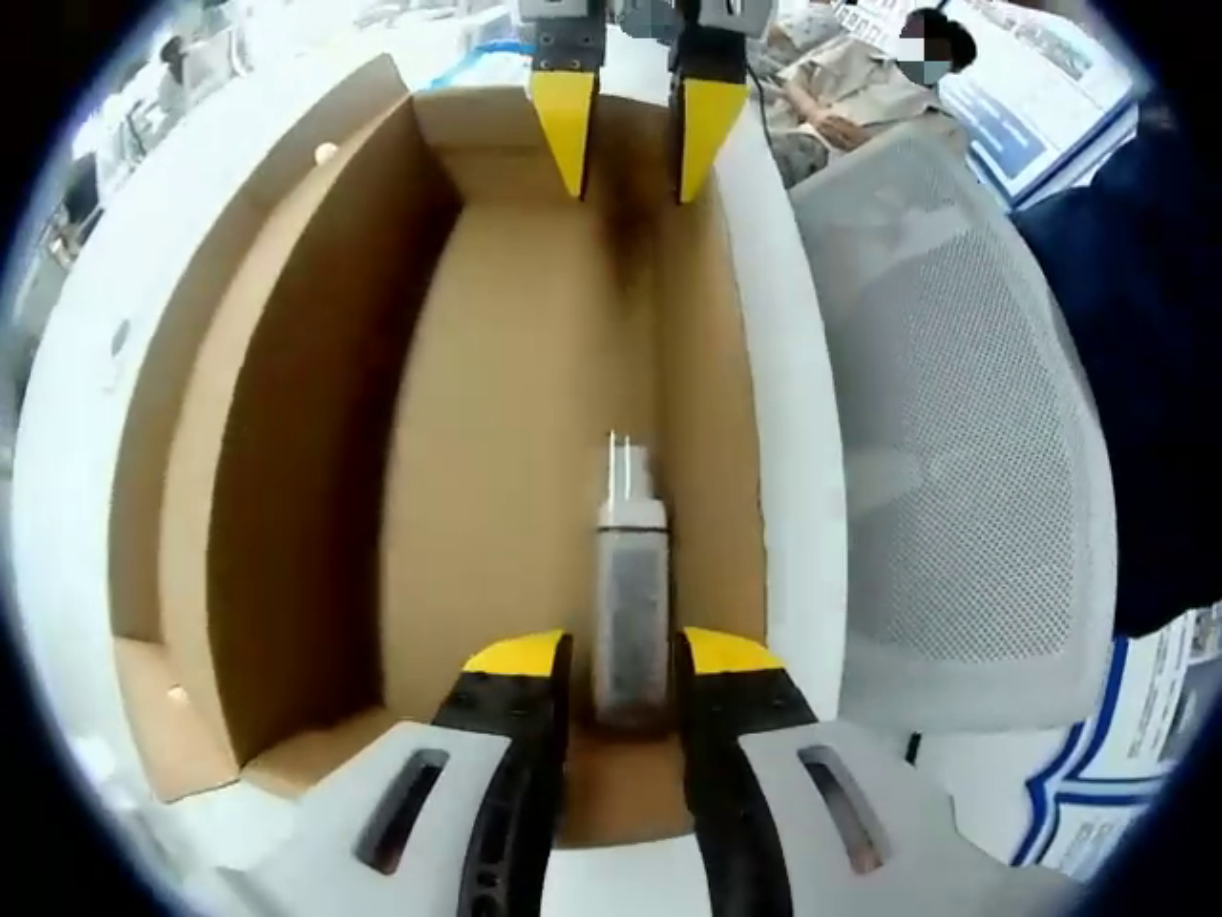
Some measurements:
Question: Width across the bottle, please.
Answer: 2.6 cm

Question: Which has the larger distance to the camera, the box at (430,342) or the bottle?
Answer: the box

